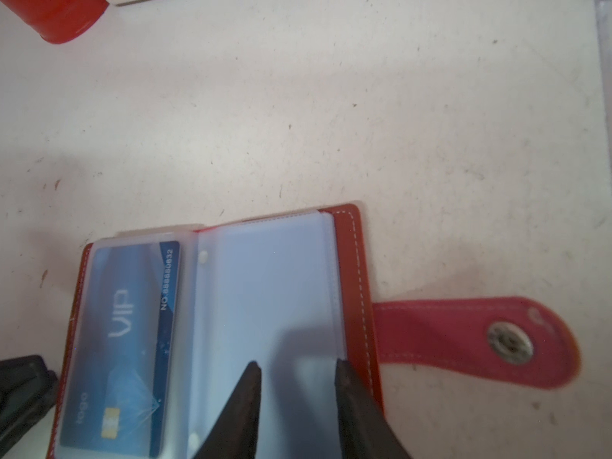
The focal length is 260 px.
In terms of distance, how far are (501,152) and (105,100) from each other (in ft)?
0.844

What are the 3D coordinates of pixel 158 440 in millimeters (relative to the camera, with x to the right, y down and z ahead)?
(-64, 85, 108)

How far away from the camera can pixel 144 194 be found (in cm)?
15.6

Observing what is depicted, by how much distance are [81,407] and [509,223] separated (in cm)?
20.6

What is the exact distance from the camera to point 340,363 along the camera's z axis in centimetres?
9.1

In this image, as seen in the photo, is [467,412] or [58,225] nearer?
[467,412]

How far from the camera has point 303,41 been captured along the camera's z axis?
16.0 centimetres

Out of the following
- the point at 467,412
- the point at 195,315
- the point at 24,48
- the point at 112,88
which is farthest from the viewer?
the point at 24,48

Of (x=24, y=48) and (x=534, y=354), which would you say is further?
(x=24, y=48)

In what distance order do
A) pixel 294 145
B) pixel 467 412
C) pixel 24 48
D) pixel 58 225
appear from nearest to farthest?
pixel 467 412, pixel 294 145, pixel 58 225, pixel 24 48

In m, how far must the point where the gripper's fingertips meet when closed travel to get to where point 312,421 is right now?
0.020

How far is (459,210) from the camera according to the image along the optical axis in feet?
0.375

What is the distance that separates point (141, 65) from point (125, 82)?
0.017 meters

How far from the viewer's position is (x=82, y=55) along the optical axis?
0.216m

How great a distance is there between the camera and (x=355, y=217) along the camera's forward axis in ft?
0.392

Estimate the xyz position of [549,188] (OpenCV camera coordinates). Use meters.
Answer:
(0.100, -0.016, 0.109)

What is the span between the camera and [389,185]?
0.124 meters

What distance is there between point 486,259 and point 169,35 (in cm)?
24.9

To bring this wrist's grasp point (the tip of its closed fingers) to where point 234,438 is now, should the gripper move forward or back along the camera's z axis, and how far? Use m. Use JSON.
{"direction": "back", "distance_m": 0.034}

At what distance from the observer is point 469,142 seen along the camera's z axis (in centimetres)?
12.1

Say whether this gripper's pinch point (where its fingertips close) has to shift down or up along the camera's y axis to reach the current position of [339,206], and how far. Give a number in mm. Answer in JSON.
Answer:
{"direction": "up", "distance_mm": 61}

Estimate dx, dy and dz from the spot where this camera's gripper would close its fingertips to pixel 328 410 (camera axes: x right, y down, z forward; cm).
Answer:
(1.1, 1.5, 0.5)

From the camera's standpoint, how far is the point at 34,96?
0.216 m

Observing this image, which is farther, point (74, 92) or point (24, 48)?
point (24, 48)

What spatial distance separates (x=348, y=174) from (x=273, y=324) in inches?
2.96

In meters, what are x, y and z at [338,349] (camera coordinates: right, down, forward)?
(0.013, 0.045, 0.103)

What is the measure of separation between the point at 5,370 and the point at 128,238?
66 mm
